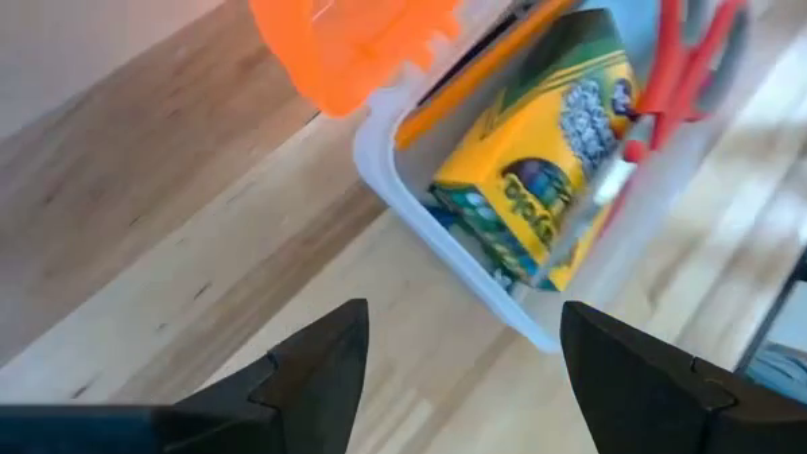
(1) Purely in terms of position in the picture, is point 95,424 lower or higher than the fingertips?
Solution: Lower
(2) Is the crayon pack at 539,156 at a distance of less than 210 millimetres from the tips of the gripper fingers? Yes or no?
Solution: Yes
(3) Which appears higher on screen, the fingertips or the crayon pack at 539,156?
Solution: The crayon pack at 539,156
